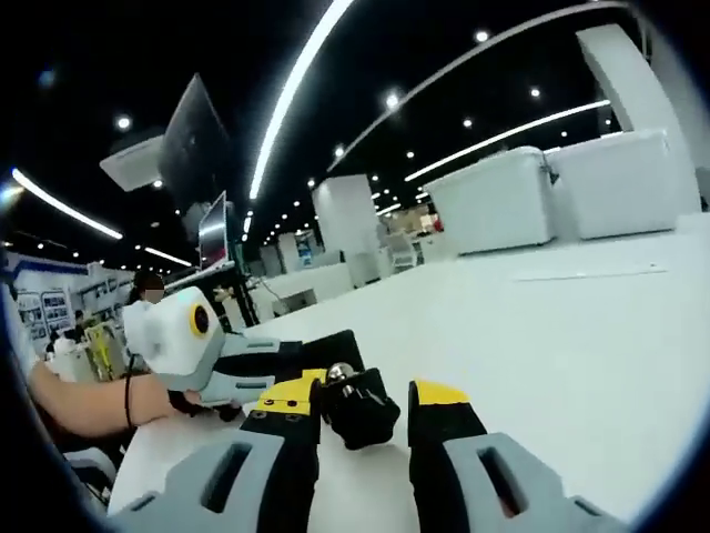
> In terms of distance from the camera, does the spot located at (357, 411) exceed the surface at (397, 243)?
no
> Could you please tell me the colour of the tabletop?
It is white.
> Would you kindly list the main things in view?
In view are a gripper's jaws, a second gripper-like device beside a person's arm, a small dark object with a shiny metal ball, a table, two bins, screens and ceiling lights.
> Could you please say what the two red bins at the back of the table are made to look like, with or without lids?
The bins are white, not red.
